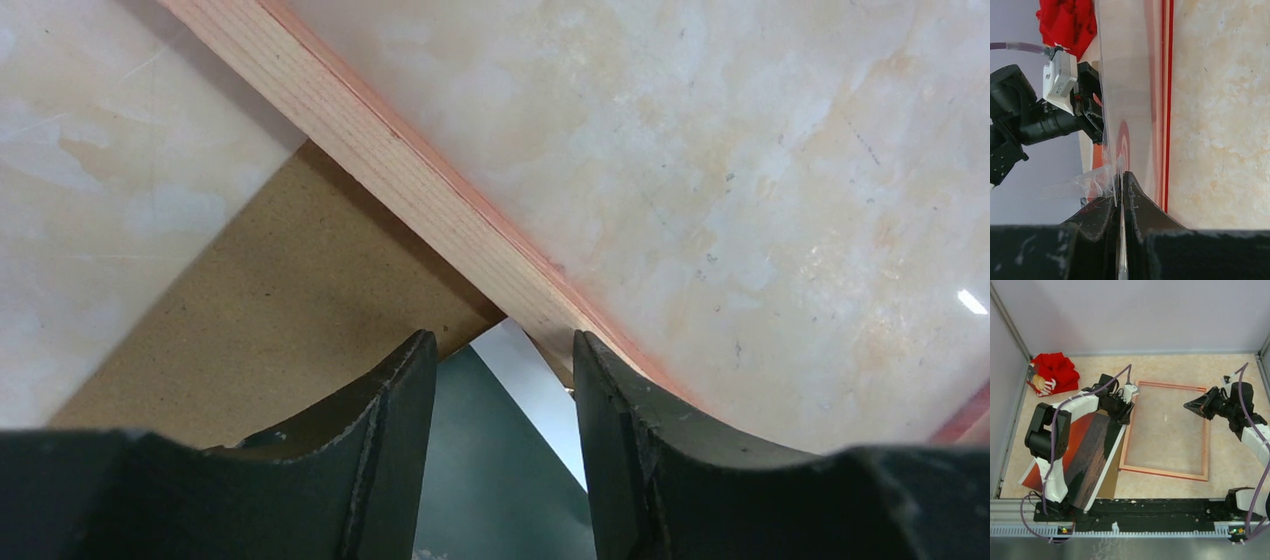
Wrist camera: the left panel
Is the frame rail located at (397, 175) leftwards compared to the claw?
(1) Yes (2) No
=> 1
